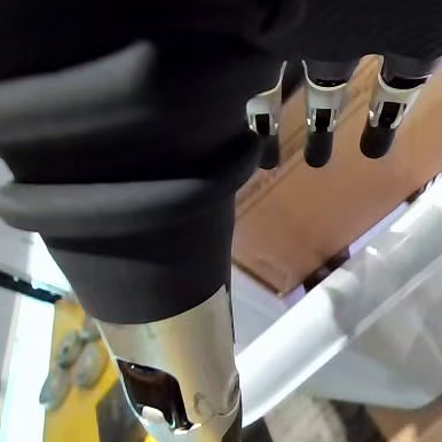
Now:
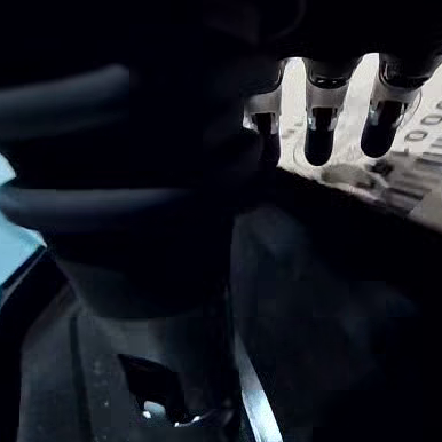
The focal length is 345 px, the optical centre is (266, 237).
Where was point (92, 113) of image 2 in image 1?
on the gripper
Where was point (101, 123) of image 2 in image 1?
on the gripper
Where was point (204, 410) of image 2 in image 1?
on the gripper
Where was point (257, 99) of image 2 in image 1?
on the gripper
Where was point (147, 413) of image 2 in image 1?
on the gripper
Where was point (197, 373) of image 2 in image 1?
on the gripper
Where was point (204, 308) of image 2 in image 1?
on the gripper
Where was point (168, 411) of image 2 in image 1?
on the gripper
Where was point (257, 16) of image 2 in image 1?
on the gripper
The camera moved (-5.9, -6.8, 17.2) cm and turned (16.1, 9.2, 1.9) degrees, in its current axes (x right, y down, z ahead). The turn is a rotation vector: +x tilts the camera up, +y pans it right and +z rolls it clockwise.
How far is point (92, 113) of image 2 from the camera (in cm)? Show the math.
Same point in image 1: it moves with the camera, so can't triangulate
Depth ~ 4.5 cm
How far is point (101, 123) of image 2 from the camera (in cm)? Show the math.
Same point in image 1: it moves with the camera, so can't triangulate
Depth ~ 4.6 cm
